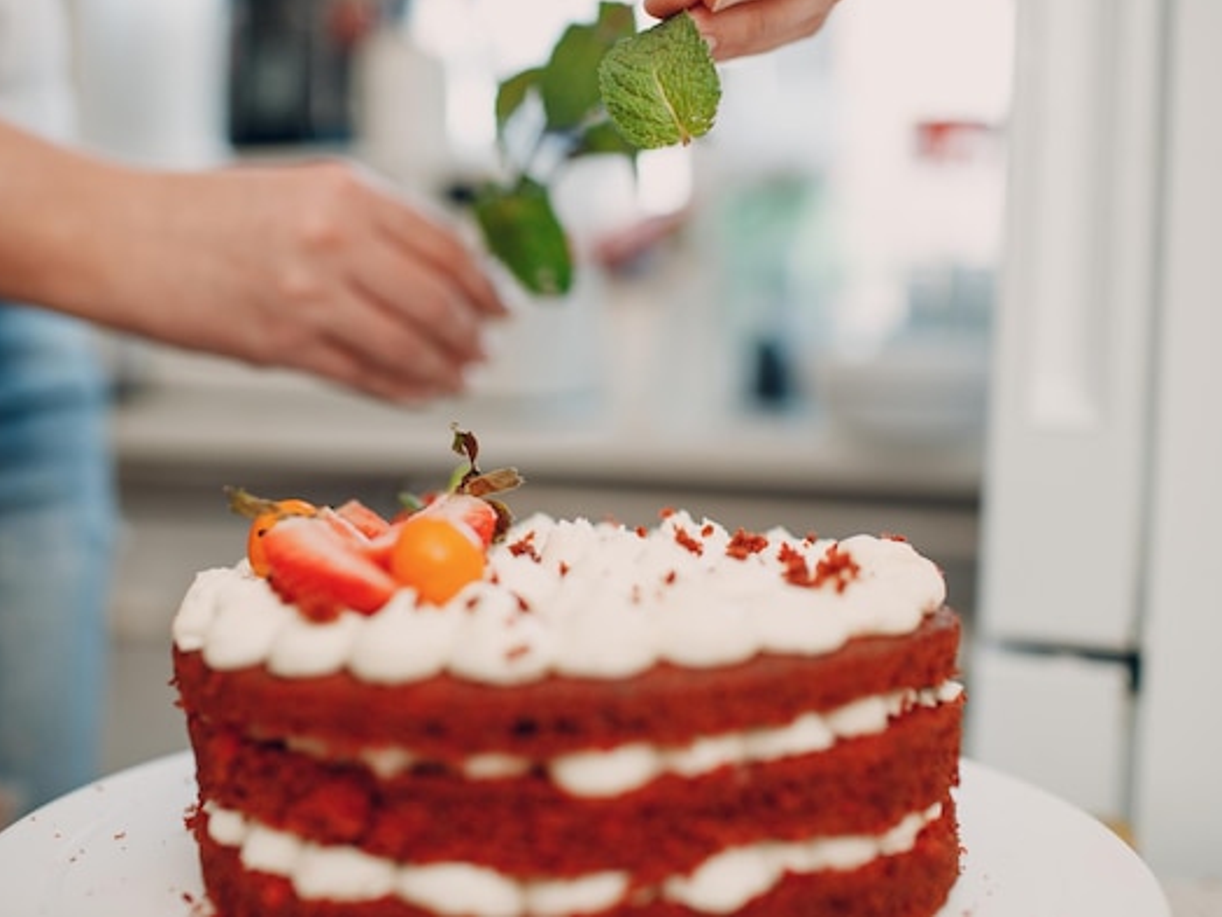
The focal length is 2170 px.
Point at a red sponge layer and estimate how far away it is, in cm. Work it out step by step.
Location: (565, 701)
Opposite edges: (194, 715), (950, 673)
Span in pixels = √((950 - 194)² + (715 - 673)²) = 757 px
Physical span ≈ 16.1 cm
Distance = focal length · physical span / span in pixels = 2170 · 16.1 / 757 = 46.2 cm
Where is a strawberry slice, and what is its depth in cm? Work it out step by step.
Location: (325, 568)
Opposite edges: (264, 540), (388, 600)
Span in pixels = √((388 - 264)² + (600 - 540)²) = 138 px
Physical span ≈ 3.1 cm
Distance = focal length · physical span / span in pixels = 2170 · 3.1 / 138 = 48.7 cm
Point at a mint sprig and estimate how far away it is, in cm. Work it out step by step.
Location: (588, 127)
Opposite edges: (488, 246), (684, 12)
Span in pixels = √((684 - 488)² + (246 - 12)²) = 305 px
Physical span ≈ 8.9 cm
Distance = focal length · physical span / span in pixels = 2170 · 8.9 / 305 = 63.3 cm
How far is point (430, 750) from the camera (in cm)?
46.0
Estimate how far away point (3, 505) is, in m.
0.729
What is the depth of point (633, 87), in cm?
50.7
